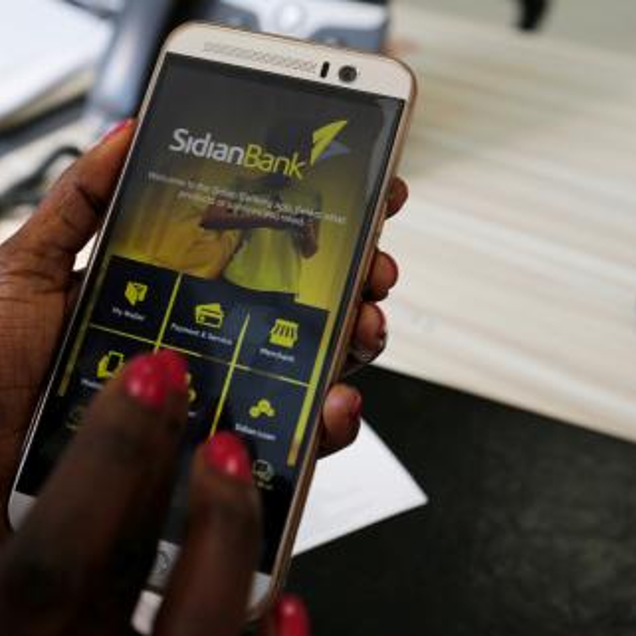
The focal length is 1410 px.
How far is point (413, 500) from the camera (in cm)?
37.3
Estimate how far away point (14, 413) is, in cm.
35.8
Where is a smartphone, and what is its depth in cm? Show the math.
Position in the image: (234, 258)
Endpoints: (151, 587), (298, 40)
Size in pixels = sqrt((298 - 151)^2 + (587 - 40)^2) = 566 px
True size: about 14.3 cm
Distance = focal length * true size / size in pixels = 1410 * 14.3 / 566 = 35.6 cm
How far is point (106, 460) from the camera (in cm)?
25.4
